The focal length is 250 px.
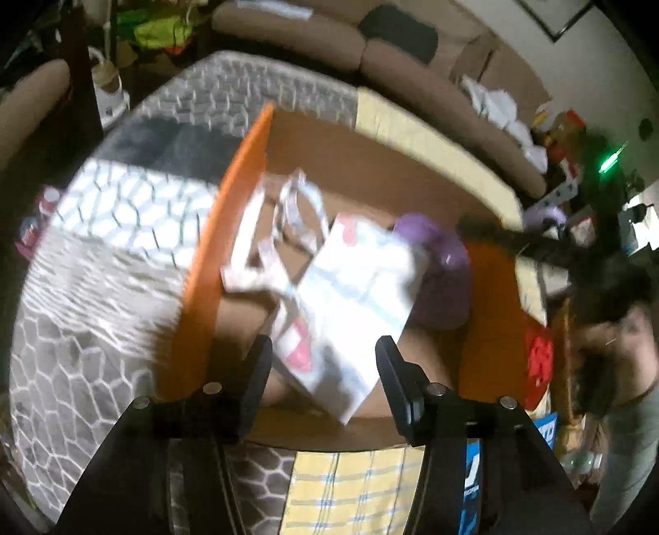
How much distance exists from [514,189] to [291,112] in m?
1.42

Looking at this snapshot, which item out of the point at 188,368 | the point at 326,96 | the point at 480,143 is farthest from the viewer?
the point at 480,143

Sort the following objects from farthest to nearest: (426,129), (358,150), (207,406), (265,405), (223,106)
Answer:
(426,129)
(223,106)
(358,150)
(265,405)
(207,406)

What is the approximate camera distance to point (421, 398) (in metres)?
0.07

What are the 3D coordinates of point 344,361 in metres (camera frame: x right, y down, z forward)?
(0.016, 0.069, 0.189)

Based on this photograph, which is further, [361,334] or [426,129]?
[426,129]

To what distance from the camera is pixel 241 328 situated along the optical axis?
0.20m

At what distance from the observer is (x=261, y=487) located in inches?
6.04

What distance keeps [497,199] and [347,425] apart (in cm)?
61.2

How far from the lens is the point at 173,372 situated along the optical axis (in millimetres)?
101

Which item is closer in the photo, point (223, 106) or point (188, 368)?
point (188, 368)

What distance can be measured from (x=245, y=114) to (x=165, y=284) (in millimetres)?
255

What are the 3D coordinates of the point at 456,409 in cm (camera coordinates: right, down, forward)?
(4.2, 4.3, 6.4)

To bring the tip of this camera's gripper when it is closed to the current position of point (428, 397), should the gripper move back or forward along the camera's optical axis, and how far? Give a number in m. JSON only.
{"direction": "back", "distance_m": 0.058}

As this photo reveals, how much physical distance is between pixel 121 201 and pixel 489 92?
155.3 cm

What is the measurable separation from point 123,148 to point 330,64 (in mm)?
837

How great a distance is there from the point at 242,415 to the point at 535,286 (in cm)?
64.9

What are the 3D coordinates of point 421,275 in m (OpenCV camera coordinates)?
(0.098, 0.002, 0.241)

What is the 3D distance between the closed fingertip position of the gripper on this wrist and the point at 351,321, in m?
0.07

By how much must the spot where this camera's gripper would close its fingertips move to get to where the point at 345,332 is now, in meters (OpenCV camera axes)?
(0.017, 0.012, 0.066)

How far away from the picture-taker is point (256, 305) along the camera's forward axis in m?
0.21

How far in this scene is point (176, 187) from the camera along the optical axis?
22.0cm

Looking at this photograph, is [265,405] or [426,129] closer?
[265,405]

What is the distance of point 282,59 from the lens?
69.3 centimetres

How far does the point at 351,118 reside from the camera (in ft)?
1.24

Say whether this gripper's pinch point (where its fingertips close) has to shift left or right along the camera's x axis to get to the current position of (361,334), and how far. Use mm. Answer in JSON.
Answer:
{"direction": "right", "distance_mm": 31}

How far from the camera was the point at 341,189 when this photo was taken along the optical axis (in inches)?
10.85
